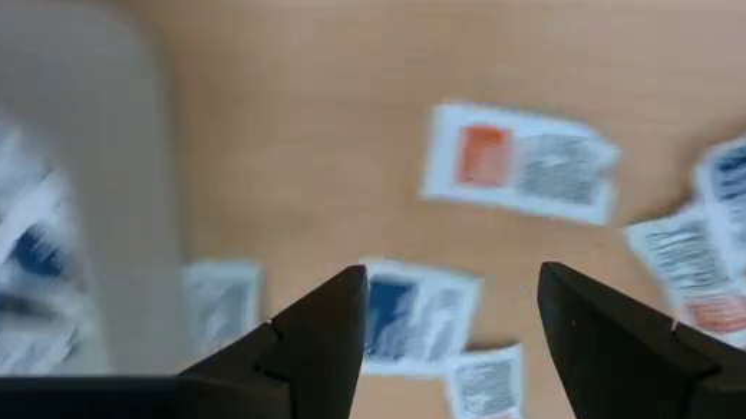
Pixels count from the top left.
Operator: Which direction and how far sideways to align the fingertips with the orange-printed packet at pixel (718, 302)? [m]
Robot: right 0.103 metres
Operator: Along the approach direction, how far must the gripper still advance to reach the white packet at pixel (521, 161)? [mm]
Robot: 54 millimetres
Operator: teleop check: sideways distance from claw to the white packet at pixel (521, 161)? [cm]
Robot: right 2.8 centimetres
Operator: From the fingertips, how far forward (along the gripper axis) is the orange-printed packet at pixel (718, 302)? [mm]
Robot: 48 millimetres
